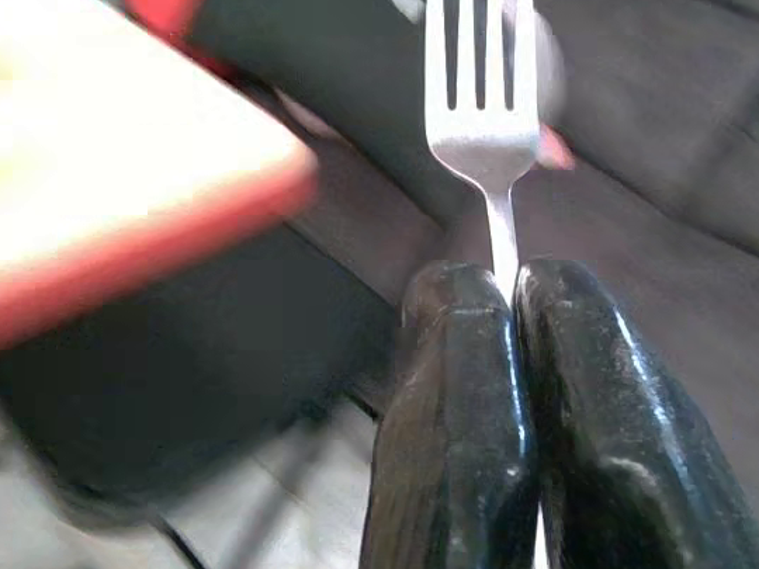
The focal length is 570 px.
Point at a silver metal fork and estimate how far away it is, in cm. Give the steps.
Pixel: (488, 145)
Endpoints: (426, 125), (539, 125)
Apparent span = 539 - 426 = 113 px
Actual span ≈ 2.4 cm
Depth = focal length × actual span / apparent span = 570 × 2.4 / 113 = 12.1 cm
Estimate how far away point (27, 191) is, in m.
0.218
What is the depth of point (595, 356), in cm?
6.5
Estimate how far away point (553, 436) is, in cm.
6.3
